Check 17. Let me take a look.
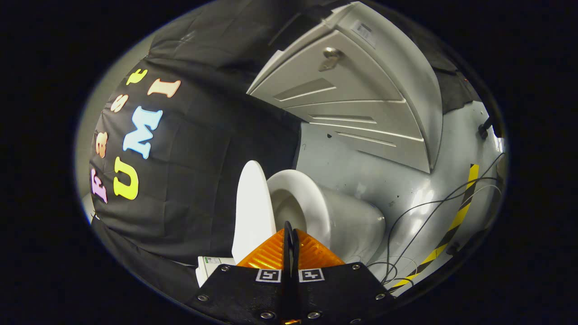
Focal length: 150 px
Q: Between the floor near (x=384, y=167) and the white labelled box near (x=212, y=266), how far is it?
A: 79.8cm
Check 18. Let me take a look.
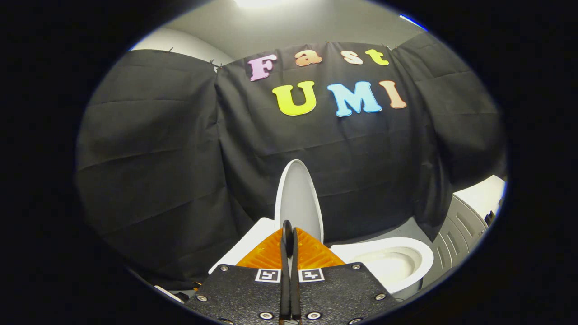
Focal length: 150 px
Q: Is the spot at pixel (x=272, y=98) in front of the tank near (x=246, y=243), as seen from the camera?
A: no
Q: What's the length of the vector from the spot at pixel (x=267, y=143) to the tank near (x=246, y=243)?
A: 78.5cm
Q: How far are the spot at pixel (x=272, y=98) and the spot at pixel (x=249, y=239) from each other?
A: 101.8cm
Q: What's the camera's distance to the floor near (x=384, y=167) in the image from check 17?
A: 56.4cm
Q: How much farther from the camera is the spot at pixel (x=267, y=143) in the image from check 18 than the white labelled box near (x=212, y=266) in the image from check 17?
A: 68.0cm
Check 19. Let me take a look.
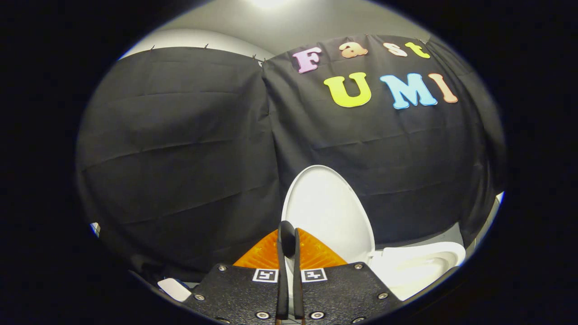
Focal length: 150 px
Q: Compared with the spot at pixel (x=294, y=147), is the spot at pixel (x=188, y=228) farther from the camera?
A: no
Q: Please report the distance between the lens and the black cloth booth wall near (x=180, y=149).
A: 58.6cm
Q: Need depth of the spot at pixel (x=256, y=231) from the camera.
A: 84.1cm
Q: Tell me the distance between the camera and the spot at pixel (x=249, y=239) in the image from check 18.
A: 38.2cm
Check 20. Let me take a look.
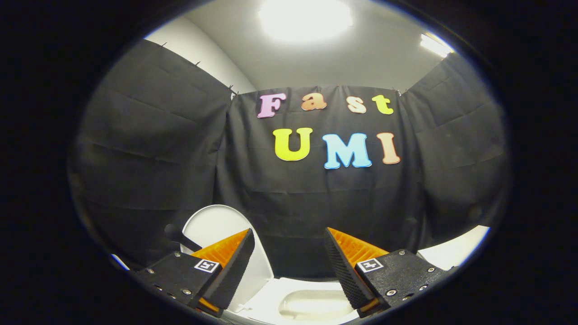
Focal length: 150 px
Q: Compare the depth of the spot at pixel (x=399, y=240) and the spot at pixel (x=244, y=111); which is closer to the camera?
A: the spot at pixel (x=399, y=240)
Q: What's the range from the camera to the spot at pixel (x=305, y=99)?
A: 123.6cm
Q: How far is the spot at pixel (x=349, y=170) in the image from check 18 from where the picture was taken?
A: 94.4cm
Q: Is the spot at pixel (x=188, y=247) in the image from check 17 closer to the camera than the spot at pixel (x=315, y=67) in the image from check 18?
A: yes
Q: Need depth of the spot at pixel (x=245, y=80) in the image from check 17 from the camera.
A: 84.2cm
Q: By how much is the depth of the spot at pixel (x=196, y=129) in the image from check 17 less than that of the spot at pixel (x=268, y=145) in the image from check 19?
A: 29.6cm
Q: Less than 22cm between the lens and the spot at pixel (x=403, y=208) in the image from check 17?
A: no
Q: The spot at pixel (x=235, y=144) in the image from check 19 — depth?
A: 84.0cm
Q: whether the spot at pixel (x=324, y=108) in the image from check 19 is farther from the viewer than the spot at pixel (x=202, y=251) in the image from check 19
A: yes
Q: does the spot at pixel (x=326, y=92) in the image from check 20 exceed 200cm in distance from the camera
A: no
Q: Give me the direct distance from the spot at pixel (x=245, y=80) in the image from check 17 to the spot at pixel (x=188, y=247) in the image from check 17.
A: 146.6cm
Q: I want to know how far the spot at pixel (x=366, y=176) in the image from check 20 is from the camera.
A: 98.0cm
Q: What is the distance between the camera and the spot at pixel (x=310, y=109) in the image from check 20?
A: 119.5cm
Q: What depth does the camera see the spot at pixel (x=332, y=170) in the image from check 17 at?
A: 81.0cm
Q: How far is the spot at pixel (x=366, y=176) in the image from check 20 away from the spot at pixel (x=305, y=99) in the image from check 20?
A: 94.6cm
